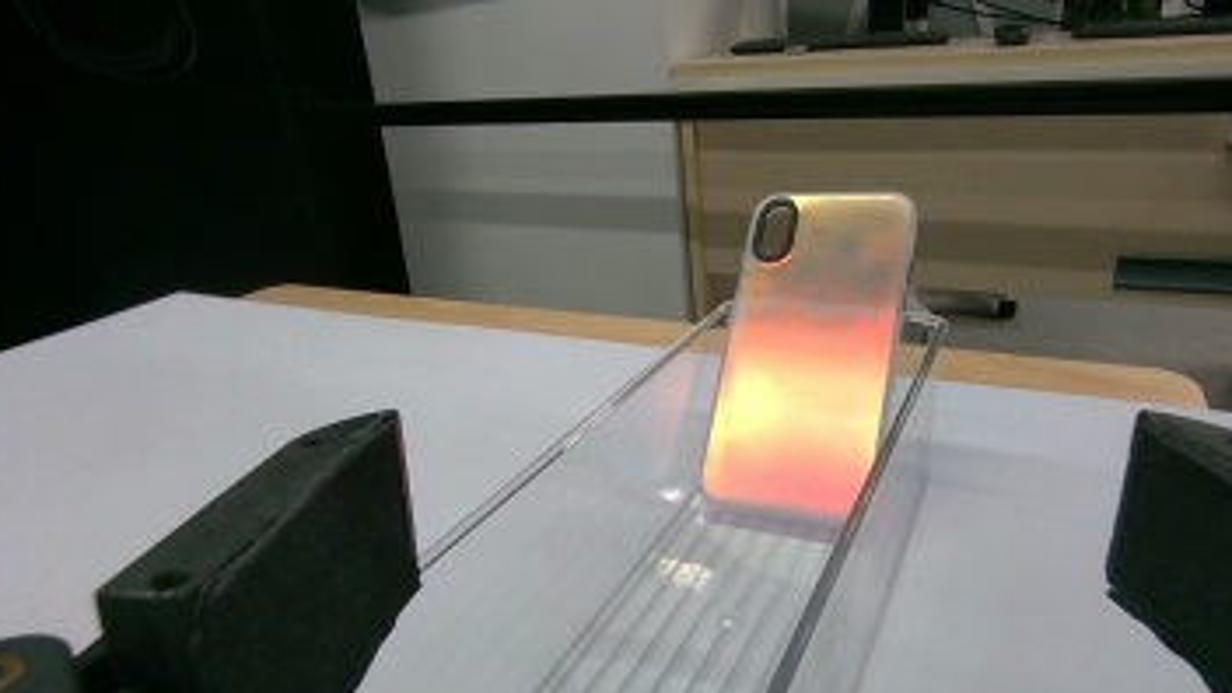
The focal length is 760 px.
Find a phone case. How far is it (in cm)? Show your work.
Location: (831, 246)
Endpoints: (780, 511), (839, 198)
Size in pixels = sqrt((839 - 780)^2 + (511 - 198)^2) = 319 px
True size ≈ 13.8 cm
Distance from the camera = focal length * true size / size in pixels = 760 * 13.8 / 319 = 32.9 cm
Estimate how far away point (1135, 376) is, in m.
0.457
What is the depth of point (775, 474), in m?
0.315
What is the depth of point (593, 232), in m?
1.678
